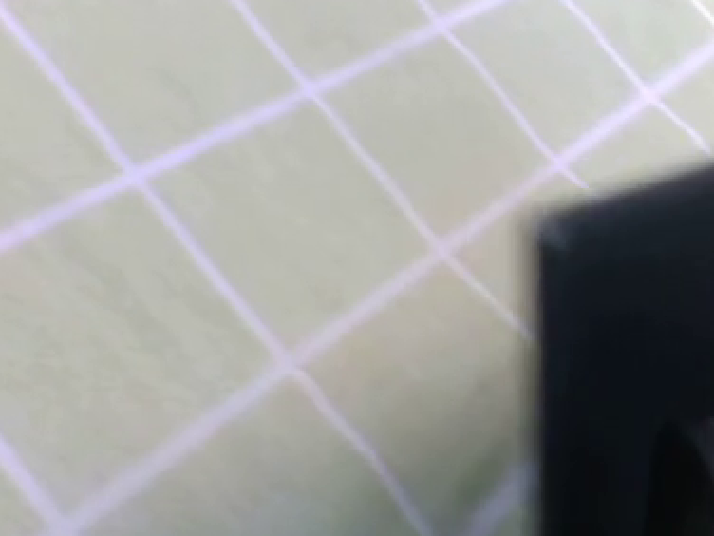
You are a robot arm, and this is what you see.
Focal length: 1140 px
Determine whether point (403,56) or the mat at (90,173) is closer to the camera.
the mat at (90,173)
